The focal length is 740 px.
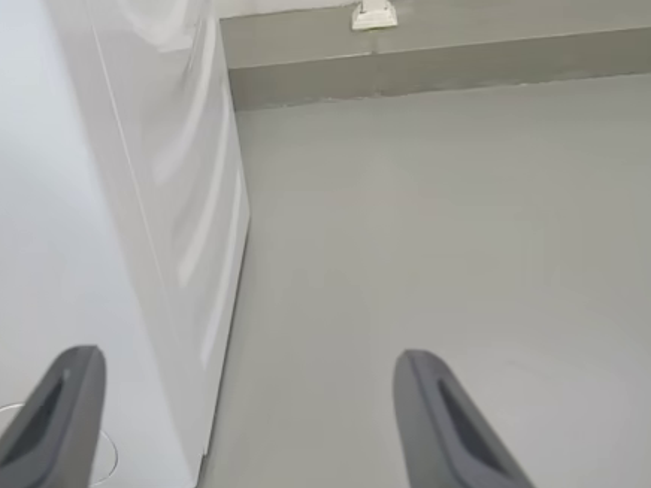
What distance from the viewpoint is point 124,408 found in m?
0.487

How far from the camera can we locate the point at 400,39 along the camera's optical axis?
1066 millimetres

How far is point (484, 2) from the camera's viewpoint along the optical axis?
114.0 centimetres

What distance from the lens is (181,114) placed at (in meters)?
0.547

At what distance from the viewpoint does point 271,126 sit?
104.6cm

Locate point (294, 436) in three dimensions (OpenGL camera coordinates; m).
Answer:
(-0.026, -0.157, -0.605)

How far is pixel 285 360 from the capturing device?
2.222 ft

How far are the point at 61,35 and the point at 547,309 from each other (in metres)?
0.514

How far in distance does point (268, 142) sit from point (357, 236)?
24.8 cm

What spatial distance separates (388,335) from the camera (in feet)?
2.266

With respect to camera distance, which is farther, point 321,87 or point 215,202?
point 321,87

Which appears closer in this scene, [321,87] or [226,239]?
[226,239]

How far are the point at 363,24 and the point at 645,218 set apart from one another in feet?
1.602

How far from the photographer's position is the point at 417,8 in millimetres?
1154

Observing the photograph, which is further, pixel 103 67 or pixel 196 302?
pixel 196 302

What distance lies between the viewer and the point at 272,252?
807 mm

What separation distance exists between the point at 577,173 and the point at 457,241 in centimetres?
18.3

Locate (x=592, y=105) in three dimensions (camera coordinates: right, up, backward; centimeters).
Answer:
(33.6, 17.7, -99.9)

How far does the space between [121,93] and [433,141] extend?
0.605m

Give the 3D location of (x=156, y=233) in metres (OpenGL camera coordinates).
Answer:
(-0.111, 0.007, -0.473)

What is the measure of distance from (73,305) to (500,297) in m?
0.429

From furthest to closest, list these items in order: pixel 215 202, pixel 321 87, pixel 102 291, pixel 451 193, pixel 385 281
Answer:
pixel 321 87 → pixel 451 193 → pixel 385 281 → pixel 215 202 → pixel 102 291

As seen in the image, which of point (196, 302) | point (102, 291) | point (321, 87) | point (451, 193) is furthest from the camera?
point (321, 87)
